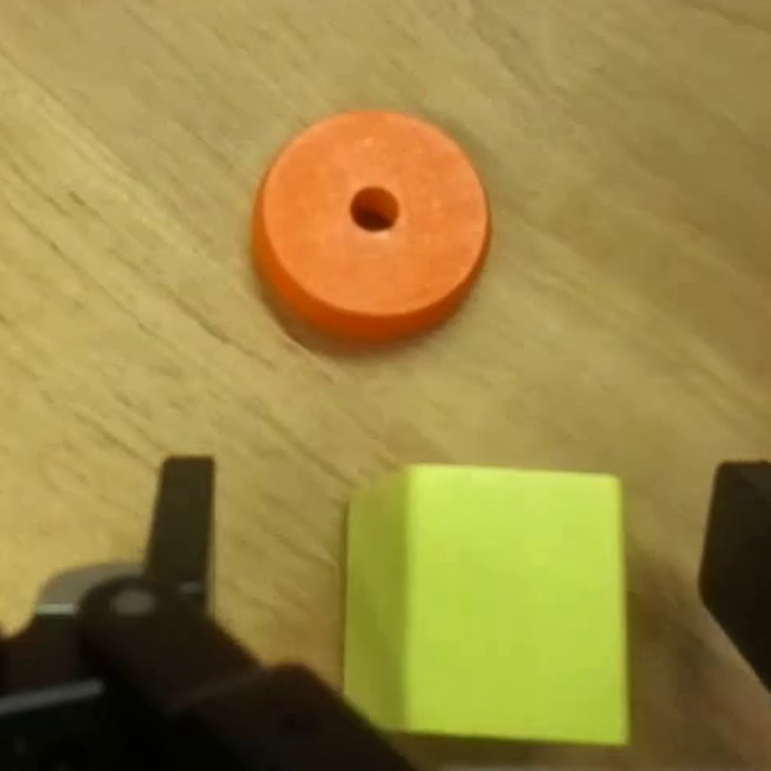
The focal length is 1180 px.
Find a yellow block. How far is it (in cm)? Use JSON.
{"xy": [500, 606], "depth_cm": 15.0}
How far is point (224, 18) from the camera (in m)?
0.203
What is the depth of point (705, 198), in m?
0.196
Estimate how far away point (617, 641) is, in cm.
15.0
